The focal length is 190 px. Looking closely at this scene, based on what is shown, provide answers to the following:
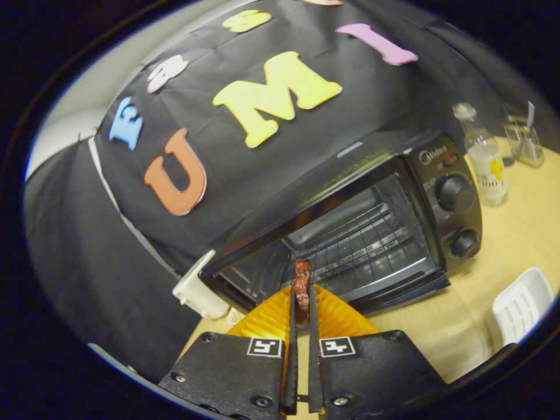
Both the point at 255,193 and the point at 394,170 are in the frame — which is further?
the point at 255,193

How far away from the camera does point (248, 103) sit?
48.8cm

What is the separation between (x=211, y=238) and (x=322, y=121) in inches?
22.83

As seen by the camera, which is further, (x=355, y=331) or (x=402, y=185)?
(x=402, y=185)

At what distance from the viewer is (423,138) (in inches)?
4.55

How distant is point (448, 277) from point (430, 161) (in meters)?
0.181

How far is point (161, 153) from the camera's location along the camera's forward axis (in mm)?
586

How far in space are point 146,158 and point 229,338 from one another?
806mm

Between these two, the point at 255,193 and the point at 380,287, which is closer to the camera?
the point at 380,287

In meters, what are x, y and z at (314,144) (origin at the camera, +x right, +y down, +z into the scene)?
(0.093, -0.212, 0.494)

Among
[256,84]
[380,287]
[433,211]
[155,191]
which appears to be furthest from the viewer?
[155,191]

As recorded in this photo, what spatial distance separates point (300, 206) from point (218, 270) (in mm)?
147

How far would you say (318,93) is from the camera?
1.431ft

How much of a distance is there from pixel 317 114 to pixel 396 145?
393 mm

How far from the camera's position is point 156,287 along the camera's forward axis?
1.897 feet

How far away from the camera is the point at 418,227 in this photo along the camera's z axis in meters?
0.167

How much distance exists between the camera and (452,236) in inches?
5.29

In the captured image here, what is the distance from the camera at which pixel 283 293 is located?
0.126 m

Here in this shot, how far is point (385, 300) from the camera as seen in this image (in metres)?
0.186

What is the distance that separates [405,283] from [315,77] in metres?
0.606

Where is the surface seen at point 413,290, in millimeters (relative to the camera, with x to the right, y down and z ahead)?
(163, 115, 168)

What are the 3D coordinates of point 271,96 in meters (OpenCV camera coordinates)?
(-0.035, -0.387, 0.468)

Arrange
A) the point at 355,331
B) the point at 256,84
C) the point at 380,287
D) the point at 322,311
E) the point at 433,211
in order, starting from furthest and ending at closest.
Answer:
the point at 256,84, the point at 380,287, the point at 433,211, the point at 322,311, the point at 355,331
